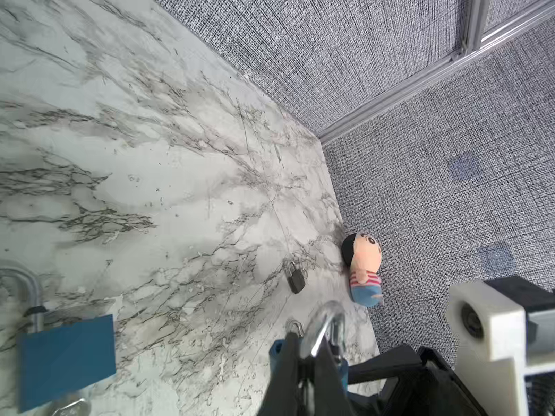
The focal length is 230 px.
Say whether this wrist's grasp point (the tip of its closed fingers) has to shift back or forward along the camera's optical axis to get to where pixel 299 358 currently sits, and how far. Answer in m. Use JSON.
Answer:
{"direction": "back", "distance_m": 0.017}

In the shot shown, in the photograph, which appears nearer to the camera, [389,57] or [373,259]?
[373,259]

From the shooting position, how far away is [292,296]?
38.2cm

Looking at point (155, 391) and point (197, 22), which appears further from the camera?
point (197, 22)

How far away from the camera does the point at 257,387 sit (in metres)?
0.274

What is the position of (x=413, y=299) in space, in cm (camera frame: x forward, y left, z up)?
(61.8, -39.0, -24.4)

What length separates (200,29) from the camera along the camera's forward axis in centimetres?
44.7

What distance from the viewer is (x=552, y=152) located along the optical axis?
48.0cm

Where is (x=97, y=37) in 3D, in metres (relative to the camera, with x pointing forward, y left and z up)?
(0.275, 0.188, 0.168)

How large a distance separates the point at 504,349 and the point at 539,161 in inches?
26.02

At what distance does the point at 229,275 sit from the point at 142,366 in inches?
4.63

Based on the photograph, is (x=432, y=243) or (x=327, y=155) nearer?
(x=432, y=243)

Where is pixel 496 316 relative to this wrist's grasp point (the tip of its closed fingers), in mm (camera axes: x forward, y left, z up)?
(15, -103, 0)

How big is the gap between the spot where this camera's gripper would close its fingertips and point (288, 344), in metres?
0.014

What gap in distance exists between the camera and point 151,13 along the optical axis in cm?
35.1

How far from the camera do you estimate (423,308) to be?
0.603m

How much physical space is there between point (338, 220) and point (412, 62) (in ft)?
1.521

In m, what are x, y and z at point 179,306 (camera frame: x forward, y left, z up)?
(0.240, 0.094, -0.092)

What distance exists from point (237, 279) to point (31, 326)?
176mm

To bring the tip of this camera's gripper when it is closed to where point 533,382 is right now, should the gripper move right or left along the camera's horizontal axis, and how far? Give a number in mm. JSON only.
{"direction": "right", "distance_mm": 140}

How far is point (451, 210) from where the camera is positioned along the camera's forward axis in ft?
1.925

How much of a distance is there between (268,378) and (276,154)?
375 mm

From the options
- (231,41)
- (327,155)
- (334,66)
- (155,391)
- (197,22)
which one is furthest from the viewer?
(327,155)

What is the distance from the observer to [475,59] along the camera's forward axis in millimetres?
588

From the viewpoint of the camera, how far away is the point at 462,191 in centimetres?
57.8

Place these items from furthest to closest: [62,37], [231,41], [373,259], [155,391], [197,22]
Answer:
[373,259]
[231,41]
[197,22]
[62,37]
[155,391]

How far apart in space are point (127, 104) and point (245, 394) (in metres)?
0.322
